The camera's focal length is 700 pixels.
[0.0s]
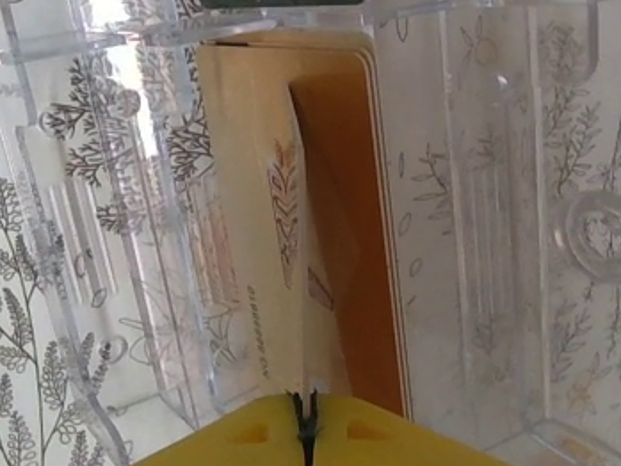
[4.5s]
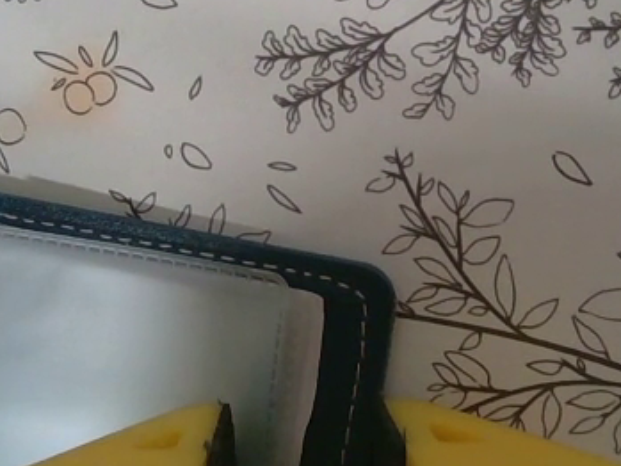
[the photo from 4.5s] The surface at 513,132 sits 88 millimetres from the camera.
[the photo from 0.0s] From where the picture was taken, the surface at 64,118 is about 161 millimetres away.
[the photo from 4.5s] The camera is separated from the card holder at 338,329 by 94 millimetres.
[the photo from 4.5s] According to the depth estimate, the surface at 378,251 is 94 millimetres from the camera.
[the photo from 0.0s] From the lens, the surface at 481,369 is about 243 millimetres away.
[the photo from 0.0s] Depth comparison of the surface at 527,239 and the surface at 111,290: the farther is the surface at 527,239.
